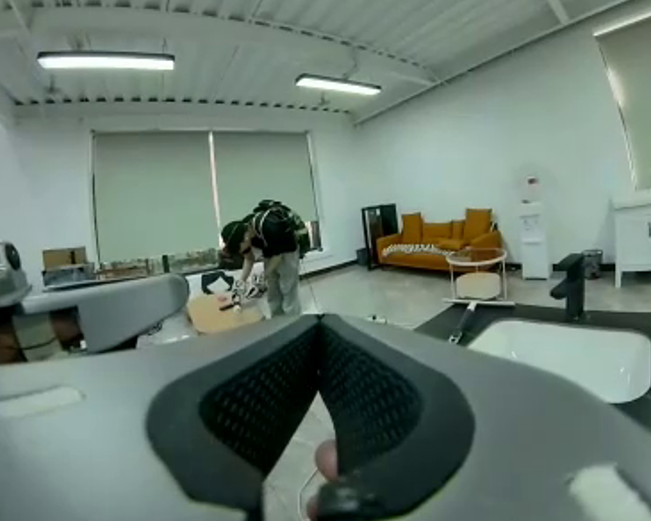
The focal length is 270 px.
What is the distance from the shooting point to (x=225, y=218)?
144.88 inches

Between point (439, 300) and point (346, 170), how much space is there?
2.771 m

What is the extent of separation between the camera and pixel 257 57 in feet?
7.045

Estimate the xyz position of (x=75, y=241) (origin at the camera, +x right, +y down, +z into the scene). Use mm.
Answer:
(-3079, -28, 2662)

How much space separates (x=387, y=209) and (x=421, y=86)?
1.948 m

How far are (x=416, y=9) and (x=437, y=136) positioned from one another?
1.853 m

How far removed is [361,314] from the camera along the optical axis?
269.7 centimetres

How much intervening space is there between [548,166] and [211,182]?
4197mm

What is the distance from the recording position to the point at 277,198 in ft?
13.220

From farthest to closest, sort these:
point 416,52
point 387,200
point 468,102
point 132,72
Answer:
1. point 387,200
2. point 468,102
3. point 416,52
4. point 132,72

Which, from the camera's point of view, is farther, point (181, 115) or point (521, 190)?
point (181, 115)

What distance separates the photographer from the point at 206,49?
1823mm

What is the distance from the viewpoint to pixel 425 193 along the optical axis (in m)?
3.677

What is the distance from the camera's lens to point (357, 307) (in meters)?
2.893

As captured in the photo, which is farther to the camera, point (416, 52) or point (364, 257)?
point (364, 257)

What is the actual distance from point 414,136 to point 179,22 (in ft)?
10.849

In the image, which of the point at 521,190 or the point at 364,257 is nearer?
the point at 521,190

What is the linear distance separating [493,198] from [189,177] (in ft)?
13.010

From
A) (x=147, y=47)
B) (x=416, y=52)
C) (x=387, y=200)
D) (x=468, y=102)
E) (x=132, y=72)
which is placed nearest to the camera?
(x=147, y=47)

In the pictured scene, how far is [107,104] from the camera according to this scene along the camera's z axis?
2409mm

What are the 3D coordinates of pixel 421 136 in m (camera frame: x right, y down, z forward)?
(1.409, -1.714, 3.427)

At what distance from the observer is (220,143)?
345.0 cm

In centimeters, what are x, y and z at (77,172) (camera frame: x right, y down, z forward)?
(-311.5, -88.5, 251.3)
